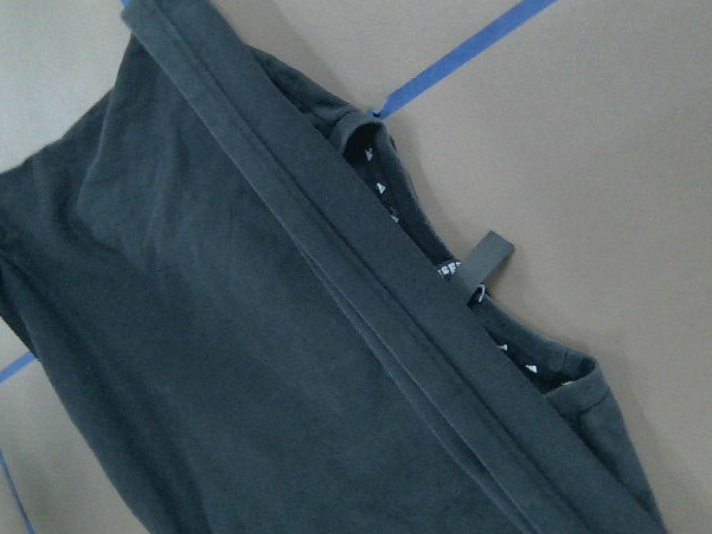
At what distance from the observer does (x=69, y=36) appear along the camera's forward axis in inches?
16.97

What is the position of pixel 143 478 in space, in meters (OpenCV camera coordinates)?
(-0.159, 0.160, 0.414)

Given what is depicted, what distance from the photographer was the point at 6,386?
1.746 ft

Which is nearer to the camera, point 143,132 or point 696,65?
point 696,65

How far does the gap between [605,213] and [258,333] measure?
0.720ft

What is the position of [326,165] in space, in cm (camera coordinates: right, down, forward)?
(-1.7, -5.7, 30.7)

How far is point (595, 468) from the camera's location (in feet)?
0.884

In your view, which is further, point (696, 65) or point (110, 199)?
point (110, 199)

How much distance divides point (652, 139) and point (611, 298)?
0.080m

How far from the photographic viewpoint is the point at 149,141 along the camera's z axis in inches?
15.11

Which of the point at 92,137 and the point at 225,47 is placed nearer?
the point at 225,47

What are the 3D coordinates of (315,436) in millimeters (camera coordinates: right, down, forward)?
(-26, 109, 351)

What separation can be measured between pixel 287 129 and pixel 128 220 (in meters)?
0.158

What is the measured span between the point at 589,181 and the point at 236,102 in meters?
0.202

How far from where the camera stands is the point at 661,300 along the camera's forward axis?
0.868 ft

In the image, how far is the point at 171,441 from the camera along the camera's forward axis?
411 mm

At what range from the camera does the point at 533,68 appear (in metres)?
0.278

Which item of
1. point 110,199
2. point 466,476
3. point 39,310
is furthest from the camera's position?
point 39,310

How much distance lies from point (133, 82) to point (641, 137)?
12.68 inches

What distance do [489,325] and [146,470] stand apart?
287mm

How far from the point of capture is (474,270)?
0.298 meters

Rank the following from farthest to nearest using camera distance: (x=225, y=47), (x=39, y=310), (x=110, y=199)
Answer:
(x=39, y=310) > (x=110, y=199) > (x=225, y=47)

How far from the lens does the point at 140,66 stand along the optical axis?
0.377 meters
